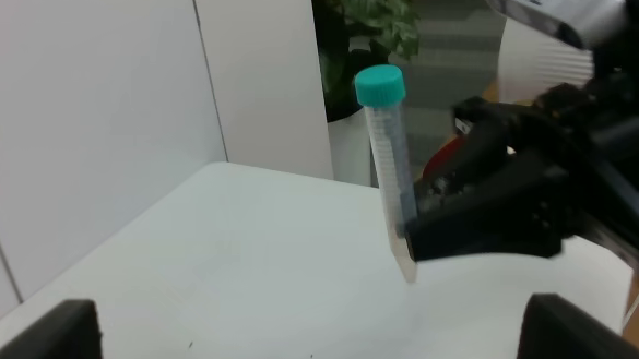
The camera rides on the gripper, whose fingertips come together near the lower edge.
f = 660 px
how far left or right do the fingers have to go to be in line with the test tube
Options: 0.043 meters left | 0.043 meters right
Answer: 0.043 meters right
In the approach direction, what's the distance between the fingertips and the test tube?
Options: 0.608 meters | 0.319 meters | 0.167 meters
Answer: 0.167 meters
